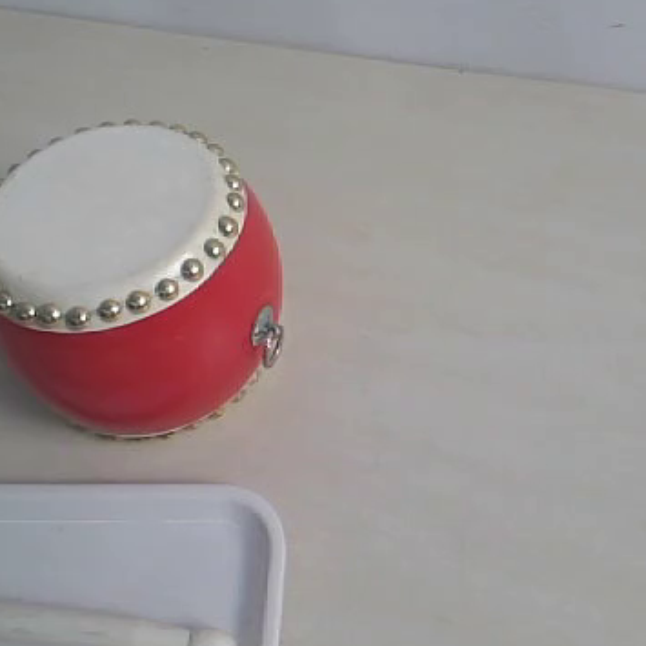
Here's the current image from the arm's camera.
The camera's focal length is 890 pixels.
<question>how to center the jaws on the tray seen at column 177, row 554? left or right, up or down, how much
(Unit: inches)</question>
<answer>2 inches left and 7 inches down</answer>
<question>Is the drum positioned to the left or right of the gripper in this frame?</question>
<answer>left</answer>
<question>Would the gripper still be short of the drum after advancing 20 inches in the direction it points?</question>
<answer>no</answer>
